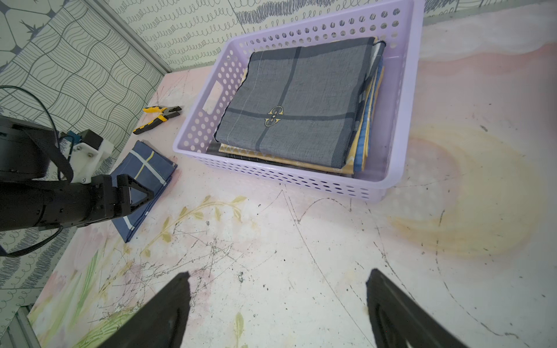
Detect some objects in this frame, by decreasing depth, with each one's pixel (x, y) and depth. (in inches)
1. yellow black pliers: [165, 113]; 21.1 in
2. gray folded cloth: [302, 104]; 11.6 in
3. purple plastic basket: [399, 23]; 10.9 in
4. yellow folded cloth: [348, 168]; 9.3 in

